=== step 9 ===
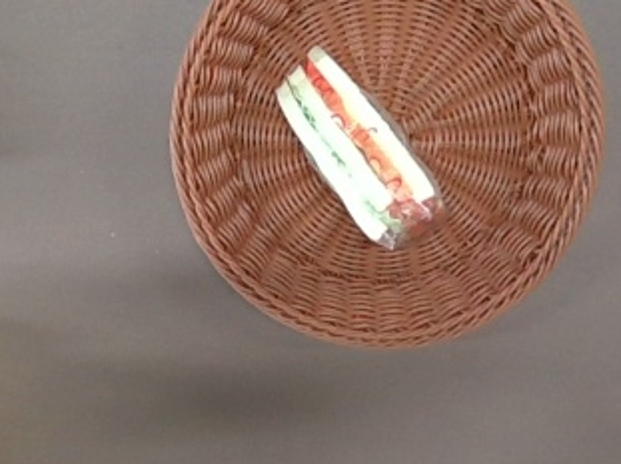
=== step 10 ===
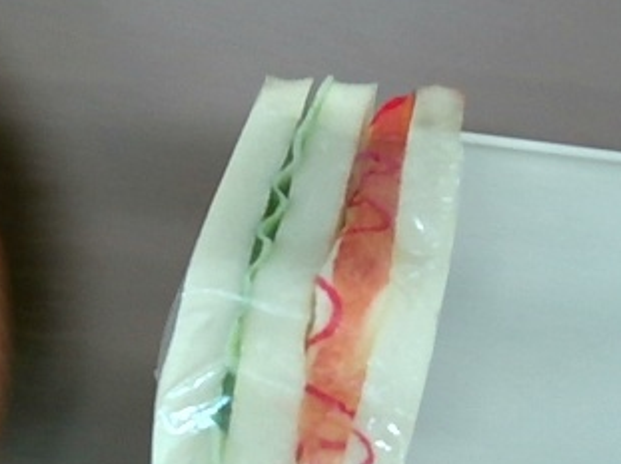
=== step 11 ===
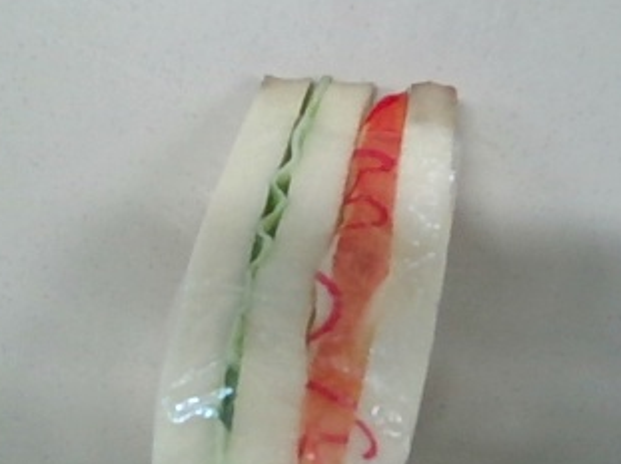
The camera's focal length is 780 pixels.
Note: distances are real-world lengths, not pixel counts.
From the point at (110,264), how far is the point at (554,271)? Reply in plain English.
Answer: From the point at (110,264) to the point at (554,271) it is 11.4 cm.
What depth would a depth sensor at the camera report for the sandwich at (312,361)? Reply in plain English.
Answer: In this image, the depth of the sandwich at (312,361) is roughly 13.3 cm.
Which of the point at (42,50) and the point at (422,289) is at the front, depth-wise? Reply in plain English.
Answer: In this photo, of the point at (42,50) and the point at (422,289), the one closer to the camera is the point at (422,289).
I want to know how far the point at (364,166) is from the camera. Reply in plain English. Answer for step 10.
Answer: The point at (364,166) lies at roughly 16.5 cm from the camera.
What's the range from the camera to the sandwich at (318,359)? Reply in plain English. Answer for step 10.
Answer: Relative to the camera, the sandwich at (318,359) sits at a depth of 13.4 cm.
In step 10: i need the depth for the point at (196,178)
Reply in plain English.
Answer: The range from the camera to the point at (196,178) is 28.2 cm.
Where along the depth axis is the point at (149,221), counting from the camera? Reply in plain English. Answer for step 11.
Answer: The point at (149,221) is at a depth of 20.1 cm.
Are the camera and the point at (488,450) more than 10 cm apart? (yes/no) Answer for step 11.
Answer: Yes
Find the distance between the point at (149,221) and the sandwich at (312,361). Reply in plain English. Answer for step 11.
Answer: The direct distance between the point at (149,221) and the sandwich at (312,361) works out to 8.3 cm.
